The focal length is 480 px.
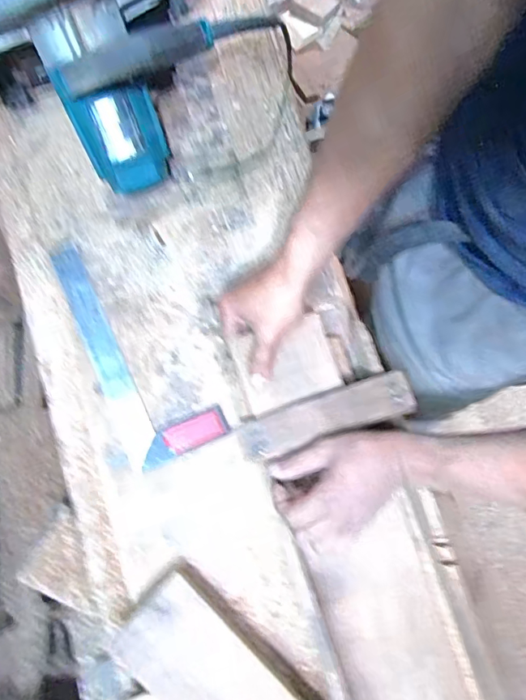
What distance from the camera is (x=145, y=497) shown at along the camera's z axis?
57.6 centimetres

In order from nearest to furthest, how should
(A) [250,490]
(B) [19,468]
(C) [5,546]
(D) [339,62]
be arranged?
(A) [250,490]
(B) [19,468]
(C) [5,546]
(D) [339,62]

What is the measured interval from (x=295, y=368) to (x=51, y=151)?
1.435ft

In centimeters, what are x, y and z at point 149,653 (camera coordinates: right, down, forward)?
(-12.8, 34.3, 52.5)

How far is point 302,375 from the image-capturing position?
52.7 centimetres

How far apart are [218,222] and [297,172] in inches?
5.05

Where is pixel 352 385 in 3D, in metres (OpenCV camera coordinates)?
(0.096, 0.038, 0.511)

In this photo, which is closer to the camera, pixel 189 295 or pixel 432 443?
pixel 432 443

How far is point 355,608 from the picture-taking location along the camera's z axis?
51.5 cm

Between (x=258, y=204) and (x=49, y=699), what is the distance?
39.88 inches

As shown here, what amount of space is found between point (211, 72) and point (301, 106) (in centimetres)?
79.0

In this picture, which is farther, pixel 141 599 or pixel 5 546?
pixel 5 546

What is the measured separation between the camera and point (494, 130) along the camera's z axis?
326mm

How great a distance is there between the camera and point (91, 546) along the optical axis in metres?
0.59

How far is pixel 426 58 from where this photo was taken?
1.089 ft

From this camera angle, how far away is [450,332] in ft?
1.59

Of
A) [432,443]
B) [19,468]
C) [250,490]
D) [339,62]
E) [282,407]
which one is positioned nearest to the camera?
[432,443]

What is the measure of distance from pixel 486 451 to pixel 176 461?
35.1 centimetres

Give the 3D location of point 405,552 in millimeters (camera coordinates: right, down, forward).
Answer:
(164, 233, 542)

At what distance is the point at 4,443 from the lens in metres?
1.02

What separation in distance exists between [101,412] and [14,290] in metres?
1.17

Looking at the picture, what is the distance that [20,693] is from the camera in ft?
2.98

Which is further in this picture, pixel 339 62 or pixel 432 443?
pixel 339 62
